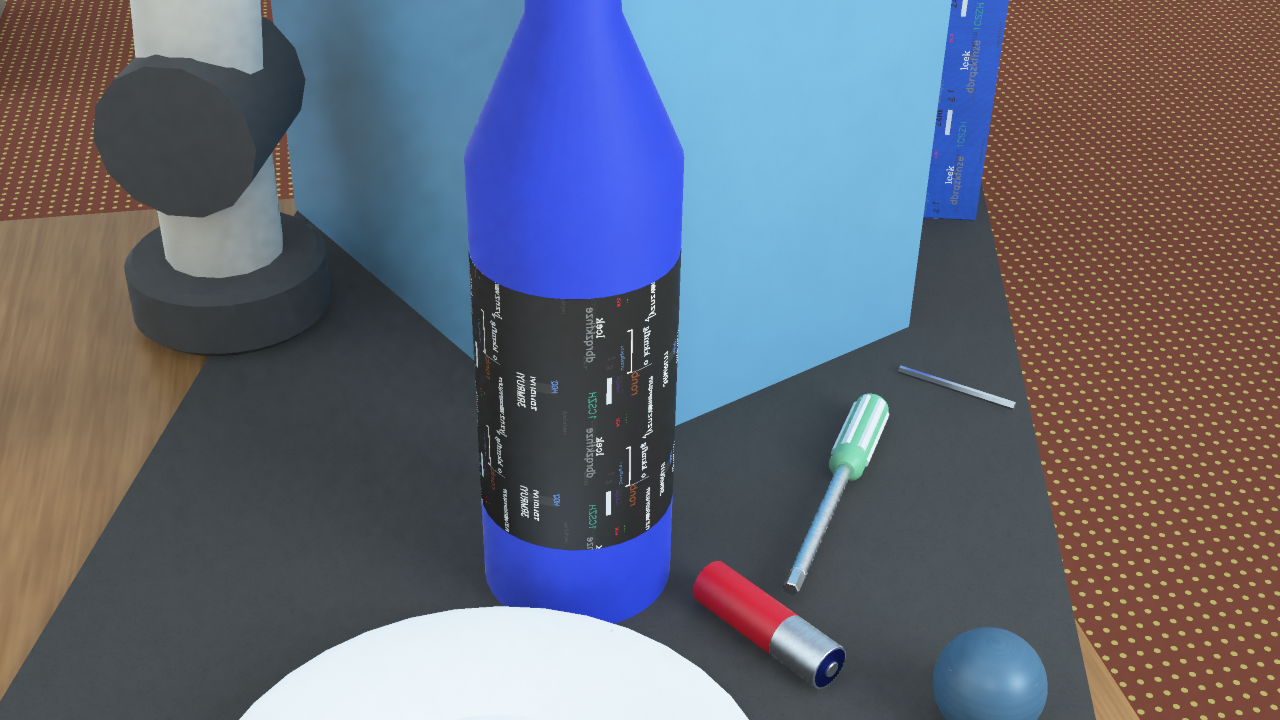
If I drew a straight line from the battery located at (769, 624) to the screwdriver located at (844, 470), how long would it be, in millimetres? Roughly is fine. 111 millimetres
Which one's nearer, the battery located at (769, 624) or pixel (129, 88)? The battery located at (769, 624)
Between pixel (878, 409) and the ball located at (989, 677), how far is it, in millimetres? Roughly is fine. 192 millimetres
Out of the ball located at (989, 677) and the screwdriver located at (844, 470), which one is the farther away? The screwdriver
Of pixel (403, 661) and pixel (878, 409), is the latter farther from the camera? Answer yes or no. Yes
